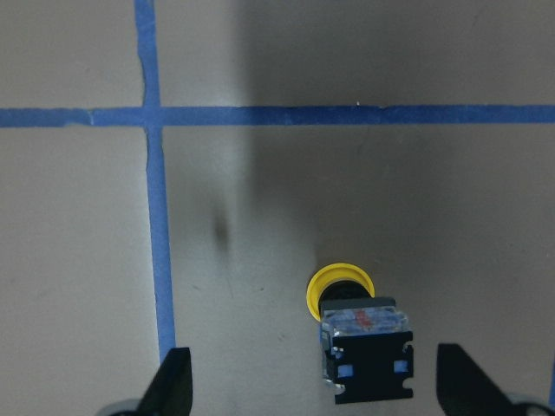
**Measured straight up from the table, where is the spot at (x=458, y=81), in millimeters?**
Roughly 0mm.

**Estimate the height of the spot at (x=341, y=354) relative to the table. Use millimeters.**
Roughly 79mm.

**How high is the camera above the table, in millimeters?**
Roughly 221mm.

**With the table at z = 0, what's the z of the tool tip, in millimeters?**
Roughly 76mm.

